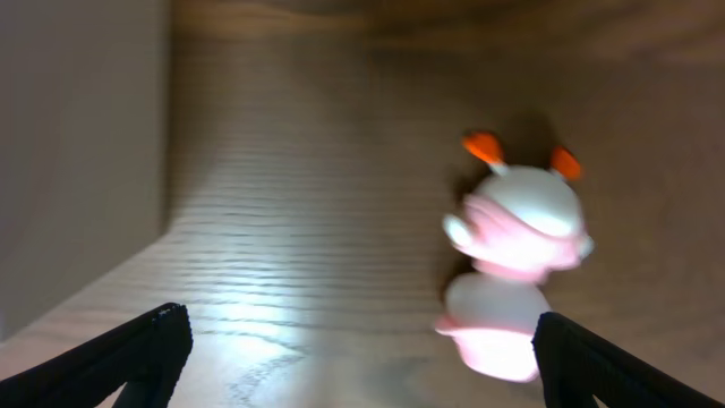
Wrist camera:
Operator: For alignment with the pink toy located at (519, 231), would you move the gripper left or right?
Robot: Right
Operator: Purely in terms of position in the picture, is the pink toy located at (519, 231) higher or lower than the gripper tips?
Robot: Higher
